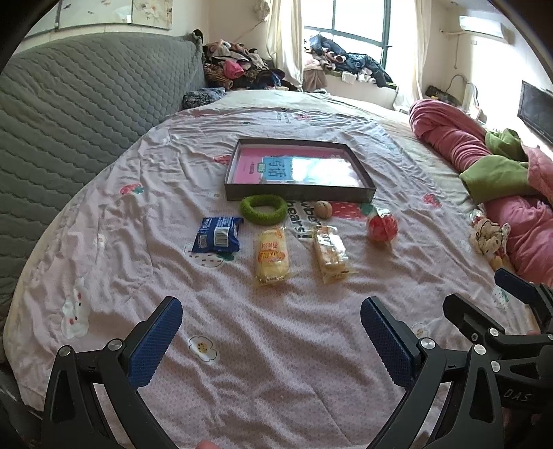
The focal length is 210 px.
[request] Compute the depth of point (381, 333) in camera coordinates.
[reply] 3.3 in
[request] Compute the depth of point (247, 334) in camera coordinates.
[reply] 8.3 in
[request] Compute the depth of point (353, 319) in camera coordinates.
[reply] 8.8 in
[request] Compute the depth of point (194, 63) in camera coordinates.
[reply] 42.0 in
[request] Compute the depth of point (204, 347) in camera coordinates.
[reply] 7.9 in
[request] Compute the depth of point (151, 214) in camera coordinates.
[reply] 13.8 in
